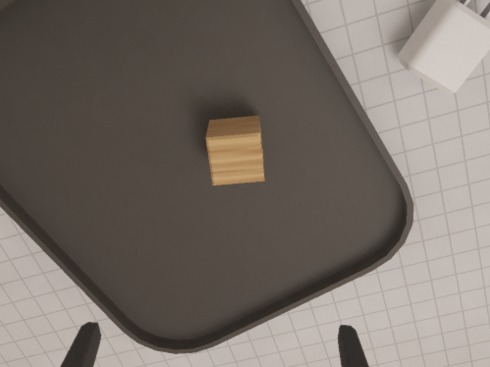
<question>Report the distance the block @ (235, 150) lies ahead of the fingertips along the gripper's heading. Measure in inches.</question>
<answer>It's 5.1 inches.</answer>
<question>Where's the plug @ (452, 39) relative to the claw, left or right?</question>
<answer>Pretty sure it's right.</answer>
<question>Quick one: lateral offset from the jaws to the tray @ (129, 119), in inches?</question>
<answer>Best guess: 2.3 inches to the left.</answer>
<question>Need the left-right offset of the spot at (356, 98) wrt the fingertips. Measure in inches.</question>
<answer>Something like 2.4 inches to the right.</answer>
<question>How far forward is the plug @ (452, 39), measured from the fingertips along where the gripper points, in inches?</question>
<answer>5.7 inches or so.</answer>
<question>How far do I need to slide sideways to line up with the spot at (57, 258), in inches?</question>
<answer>Around 4.3 inches to the left.</answer>
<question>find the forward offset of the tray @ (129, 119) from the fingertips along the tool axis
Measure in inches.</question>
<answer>Approximately 6.1 inches.</answer>
